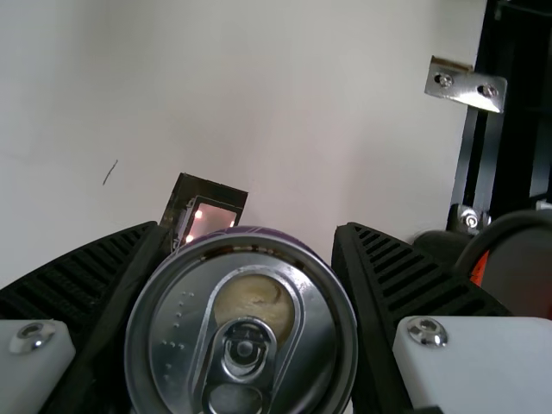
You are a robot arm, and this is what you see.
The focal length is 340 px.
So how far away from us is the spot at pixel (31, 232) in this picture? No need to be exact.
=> That's 26cm.
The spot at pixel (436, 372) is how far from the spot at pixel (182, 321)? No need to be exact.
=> roughly 6cm
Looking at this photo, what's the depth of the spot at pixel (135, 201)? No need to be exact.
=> 27cm from the camera.
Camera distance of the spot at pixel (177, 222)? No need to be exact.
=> Maybe 27cm.
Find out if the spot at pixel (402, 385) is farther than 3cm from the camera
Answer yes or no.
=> yes
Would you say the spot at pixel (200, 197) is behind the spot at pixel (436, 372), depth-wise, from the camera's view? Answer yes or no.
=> yes
